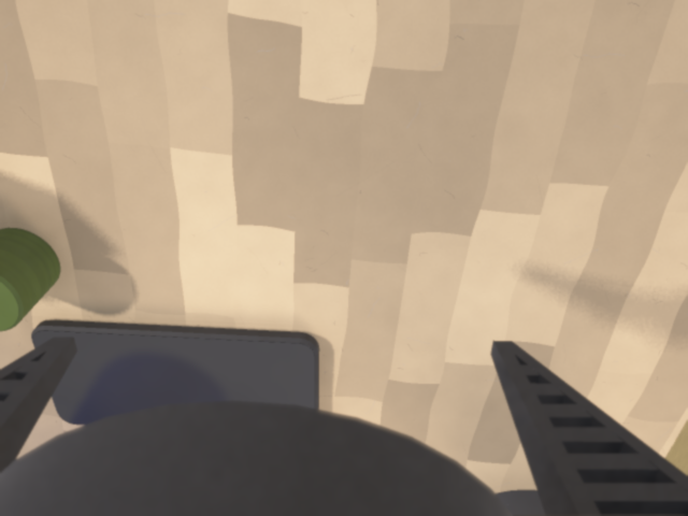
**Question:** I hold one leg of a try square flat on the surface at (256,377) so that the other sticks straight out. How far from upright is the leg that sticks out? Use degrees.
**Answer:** 0

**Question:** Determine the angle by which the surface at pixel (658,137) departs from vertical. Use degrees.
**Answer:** 90

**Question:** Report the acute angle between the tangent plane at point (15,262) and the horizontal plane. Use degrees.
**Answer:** 90

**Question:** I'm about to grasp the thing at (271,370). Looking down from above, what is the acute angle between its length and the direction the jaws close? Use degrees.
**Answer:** 0

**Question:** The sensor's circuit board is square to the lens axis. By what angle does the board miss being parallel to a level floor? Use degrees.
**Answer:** 31

